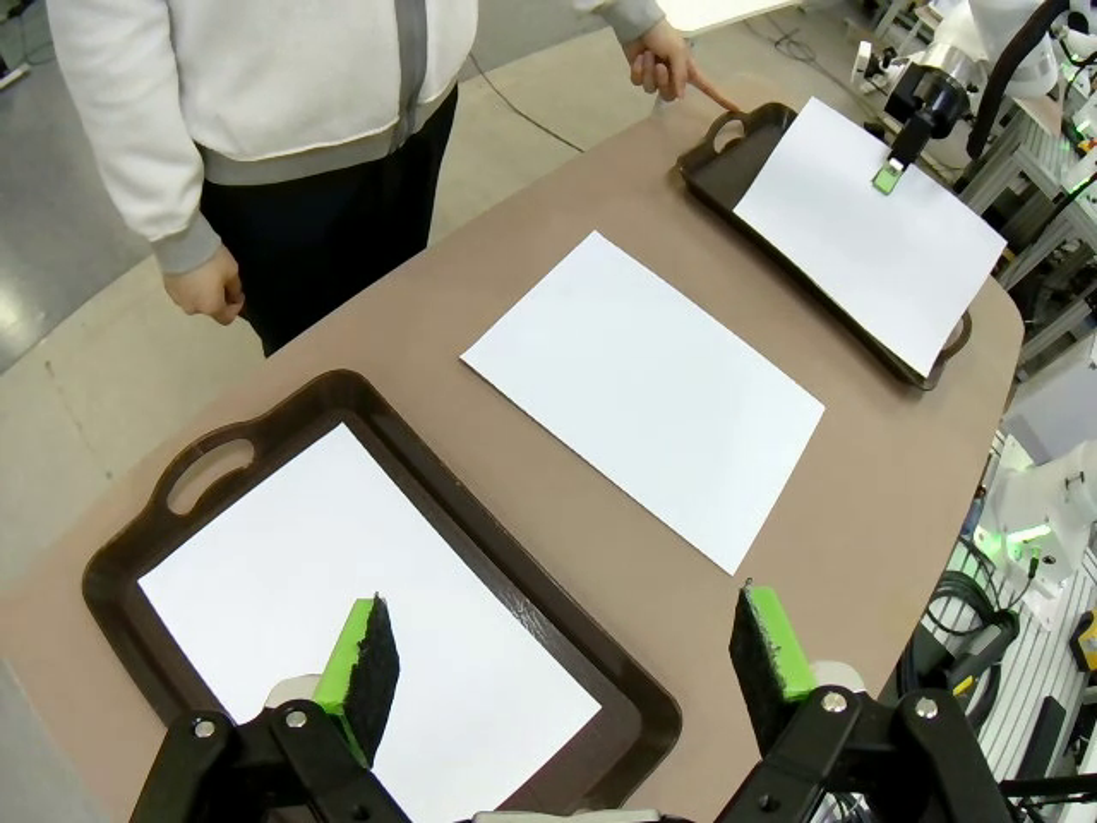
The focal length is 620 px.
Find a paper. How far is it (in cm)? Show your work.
Location: (645, 386)
Edge pixels: (528, 293), (779, 492)
Span in pixels = √((779 - 528)² + (492 - 293)²) = 320 px
Physical span ≈ 29.6 cm
Distance from the camera = focal length · physical span / span in pixels = 620 · 29.6 / 320 = 57.4 cm
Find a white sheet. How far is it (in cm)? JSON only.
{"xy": [257, 592], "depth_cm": 41.1}
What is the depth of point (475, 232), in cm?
58.9
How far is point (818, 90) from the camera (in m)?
2.49
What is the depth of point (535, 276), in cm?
58.1
